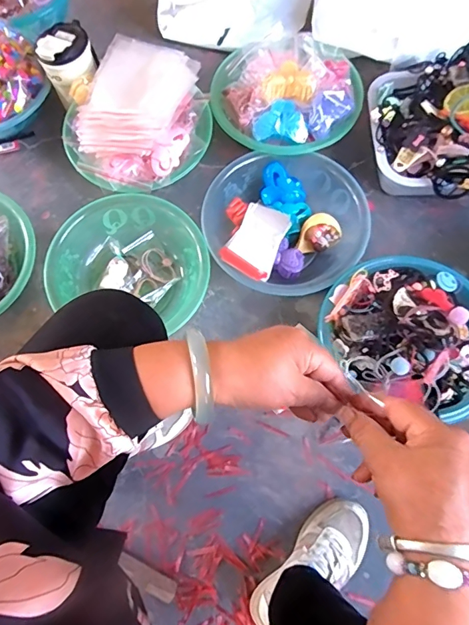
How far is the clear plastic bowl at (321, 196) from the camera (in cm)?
66.3
